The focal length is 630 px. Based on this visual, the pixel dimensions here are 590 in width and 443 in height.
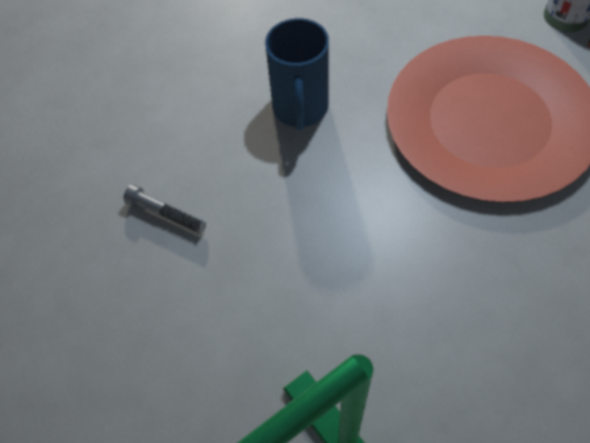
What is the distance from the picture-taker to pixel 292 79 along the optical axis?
0.709 m

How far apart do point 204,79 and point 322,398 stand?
0.567 metres

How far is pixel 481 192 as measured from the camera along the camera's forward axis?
2.314ft

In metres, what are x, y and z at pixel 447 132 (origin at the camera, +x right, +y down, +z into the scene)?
(0.182, -0.106, 0.762)

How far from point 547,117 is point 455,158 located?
0.129 m

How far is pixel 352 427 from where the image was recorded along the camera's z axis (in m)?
0.473

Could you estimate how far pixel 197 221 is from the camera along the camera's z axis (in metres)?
0.697

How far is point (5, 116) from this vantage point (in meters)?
0.811

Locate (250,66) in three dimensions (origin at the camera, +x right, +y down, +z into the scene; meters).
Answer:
(-0.058, -0.202, 0.835)

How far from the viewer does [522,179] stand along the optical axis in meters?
0.716

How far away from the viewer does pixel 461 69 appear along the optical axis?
807mm

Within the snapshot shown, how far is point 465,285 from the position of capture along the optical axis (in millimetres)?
665

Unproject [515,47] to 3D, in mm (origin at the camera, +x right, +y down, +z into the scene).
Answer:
(278, -218, 811)

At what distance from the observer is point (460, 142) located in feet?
2.473

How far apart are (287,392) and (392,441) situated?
0.359 feet
